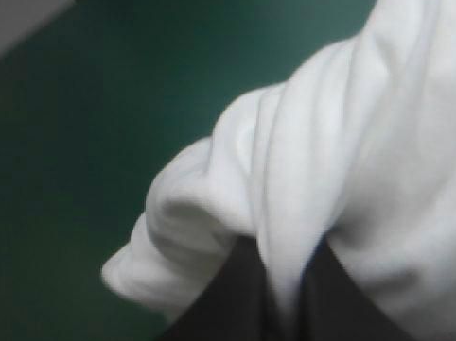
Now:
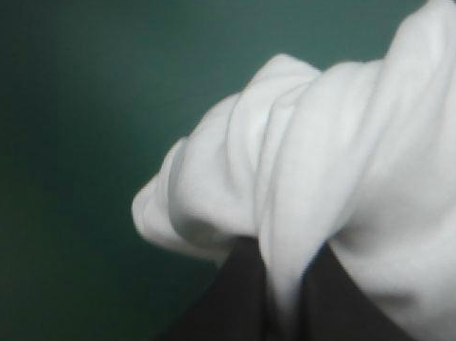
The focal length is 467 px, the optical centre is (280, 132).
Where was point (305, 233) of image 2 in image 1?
moved
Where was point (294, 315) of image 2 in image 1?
on the gripper
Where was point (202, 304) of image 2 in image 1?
on the gripper
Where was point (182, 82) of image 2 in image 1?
hidden
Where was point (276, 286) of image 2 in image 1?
moved
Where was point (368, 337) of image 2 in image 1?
on the gripper
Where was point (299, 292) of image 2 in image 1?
on the gripper
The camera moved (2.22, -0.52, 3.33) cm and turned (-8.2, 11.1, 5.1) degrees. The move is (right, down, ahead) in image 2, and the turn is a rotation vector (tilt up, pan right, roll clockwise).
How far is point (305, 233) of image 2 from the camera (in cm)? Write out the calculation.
Same point in image 1: it moved, so can't triangulate
Depth ≈ 10.4 cm
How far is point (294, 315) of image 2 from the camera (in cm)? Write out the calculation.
Same point in image 1: it moves with the camera, so can't triangulate
Depth ≈ 9.8 cm
